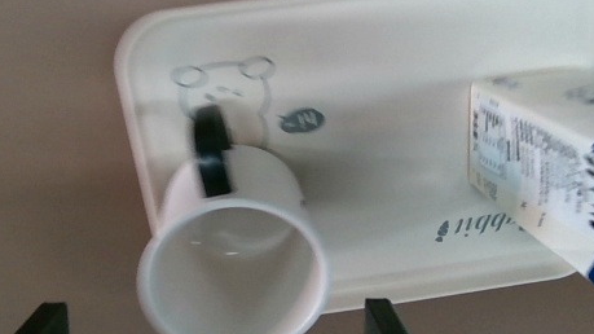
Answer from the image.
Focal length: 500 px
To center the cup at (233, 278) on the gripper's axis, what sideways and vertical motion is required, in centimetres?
left by 0.1 cm / down by 5.1 cm
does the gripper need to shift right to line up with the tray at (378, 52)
yes
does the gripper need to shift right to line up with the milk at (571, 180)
yes
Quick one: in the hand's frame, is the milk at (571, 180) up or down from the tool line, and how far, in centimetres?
up by 2.7 cm
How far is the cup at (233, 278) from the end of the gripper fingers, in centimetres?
16.0 cm
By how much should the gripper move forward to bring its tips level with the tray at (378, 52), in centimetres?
14.9 cm
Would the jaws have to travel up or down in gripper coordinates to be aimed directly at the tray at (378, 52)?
up
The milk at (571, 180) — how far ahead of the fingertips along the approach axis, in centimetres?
8.1 cm
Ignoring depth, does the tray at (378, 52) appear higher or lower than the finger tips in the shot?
higher
